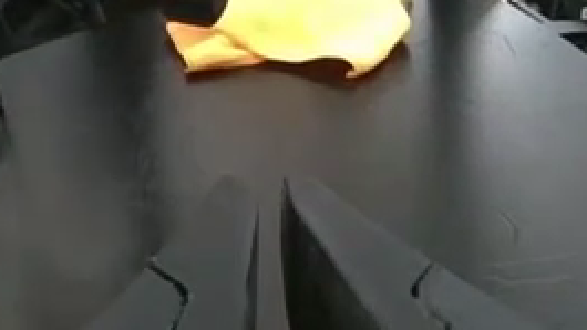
Please tell me the depth of the spot at pixel (x=169, y=111) as seen from the camera. Answer in millimeters.

480

Please tell me the depth of the spot at pixel (x=499, y=67) as seen from the camera. Answer in millimeters.

524

Please tell me the depth of the spot at pixel (x=209, y=60) as seen from the camera. Answer in millimeters.

532

Please tell me the depth of the spot at pixel (x=238, y=176) as seen from the camera. Answer in millimeters.

411

